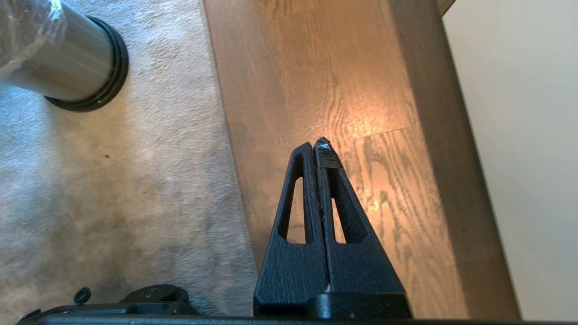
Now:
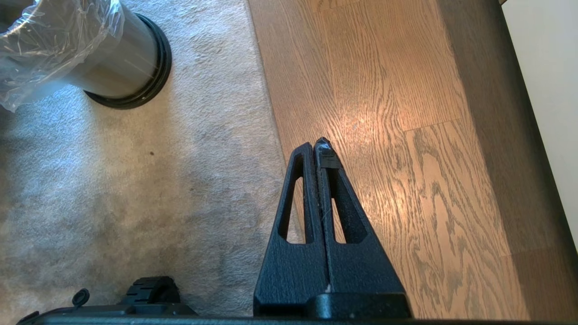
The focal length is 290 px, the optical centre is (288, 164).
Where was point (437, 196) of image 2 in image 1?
[385, 204]
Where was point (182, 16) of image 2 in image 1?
[140, 21]
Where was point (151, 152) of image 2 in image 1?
[107, 155]
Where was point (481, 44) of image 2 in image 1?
[432, 54]
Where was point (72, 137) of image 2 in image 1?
[30, 139]
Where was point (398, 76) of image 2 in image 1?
[349, 84]
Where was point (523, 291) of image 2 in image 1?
[466, 300]
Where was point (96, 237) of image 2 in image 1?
[51, 237]
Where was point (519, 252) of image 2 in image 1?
[463, 261]
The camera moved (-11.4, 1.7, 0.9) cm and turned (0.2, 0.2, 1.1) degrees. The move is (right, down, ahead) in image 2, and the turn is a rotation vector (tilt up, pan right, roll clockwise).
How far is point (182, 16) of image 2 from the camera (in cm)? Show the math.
In image 1: (140, 21)
Lens distortion: small
With the camera's turn undone = (140, 21) rotated by (-0.2, -0.2, -1.1) degrees = (136, 25)
Disparity in x = 136 − 182 = -46 px
Pixels from centre = 136 − 288 = -152 px
Depth = (focal length × move right − pixels from centre × move ahead) / disparity = (290 × (-11.4) − (-152) × 0.9) / (-46) = (-3306 − (-136.8)) / (-46) = -3169.2 / (-46) = 68.9 cm
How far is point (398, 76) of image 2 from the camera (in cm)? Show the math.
In image 1: (349, 84)
Lens distortion: small
With the camera's turn undone = (349, 84) rotated by (-0.2, -0.2, -1.1) degrees = (346, 84)
Disparity in x = 346 − 398 = -52 px
Pixels from centre = 346 − 288 = 58 px
Depth = (focal length × move right − pixels from centre × move ahead) / disparity = (290 × (-11.4) − 58 × 0.9) / (-52) = (-3306 − 52.2) / (-52) = -3358.2 / (-52) = 64.6 cm
